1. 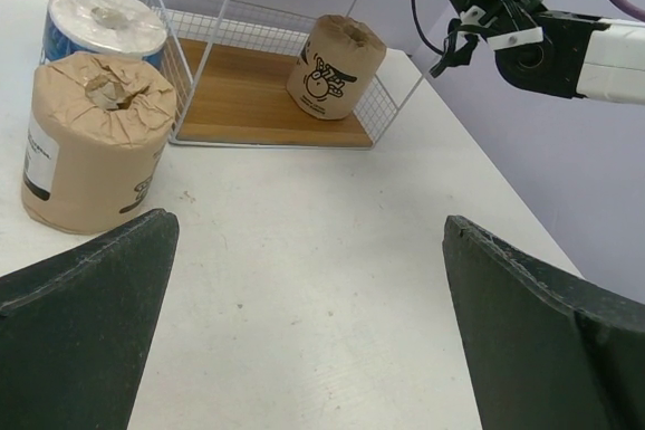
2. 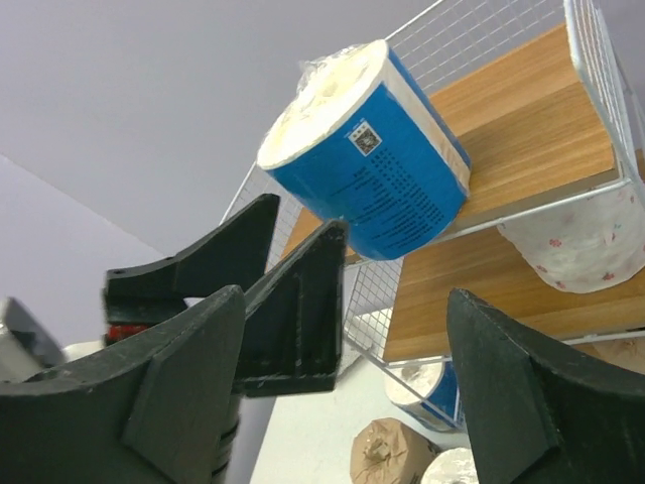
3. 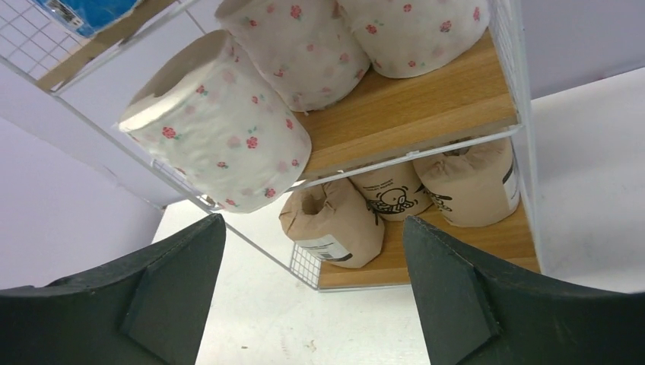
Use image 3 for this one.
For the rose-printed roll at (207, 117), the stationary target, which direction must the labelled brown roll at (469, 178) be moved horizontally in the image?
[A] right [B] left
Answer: B
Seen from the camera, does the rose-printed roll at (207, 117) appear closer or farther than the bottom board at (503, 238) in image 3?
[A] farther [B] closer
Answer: B
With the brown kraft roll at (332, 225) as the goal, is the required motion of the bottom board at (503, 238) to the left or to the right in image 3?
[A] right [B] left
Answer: B
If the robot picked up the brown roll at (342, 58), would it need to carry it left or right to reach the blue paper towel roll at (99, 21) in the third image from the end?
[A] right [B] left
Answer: B
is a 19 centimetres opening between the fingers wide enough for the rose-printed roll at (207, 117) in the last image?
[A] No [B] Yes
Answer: B
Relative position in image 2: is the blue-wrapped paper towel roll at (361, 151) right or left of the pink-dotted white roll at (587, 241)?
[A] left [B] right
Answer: A
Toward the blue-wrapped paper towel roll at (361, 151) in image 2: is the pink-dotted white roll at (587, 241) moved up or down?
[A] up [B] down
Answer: A
